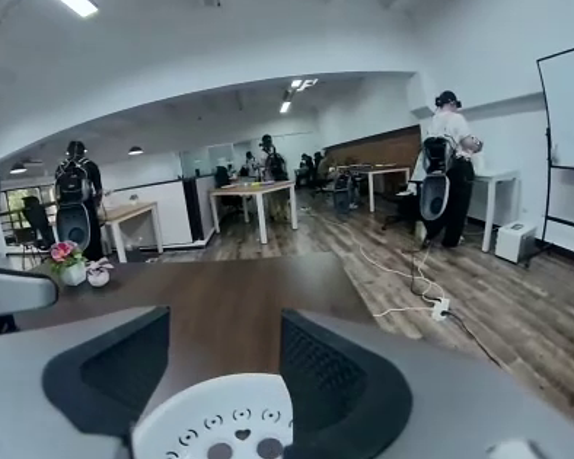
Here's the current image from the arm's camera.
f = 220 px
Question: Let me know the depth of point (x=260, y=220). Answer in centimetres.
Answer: 277.7 cm.

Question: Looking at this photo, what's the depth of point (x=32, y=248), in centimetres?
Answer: Maybe 223.7 cm.

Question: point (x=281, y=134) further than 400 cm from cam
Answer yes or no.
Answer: Yes.

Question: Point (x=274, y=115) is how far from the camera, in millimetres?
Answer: Roughly 4696 mm.

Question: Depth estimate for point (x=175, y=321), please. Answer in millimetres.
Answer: Estimated at 387 mm.

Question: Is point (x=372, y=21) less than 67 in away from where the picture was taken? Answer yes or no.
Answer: No.

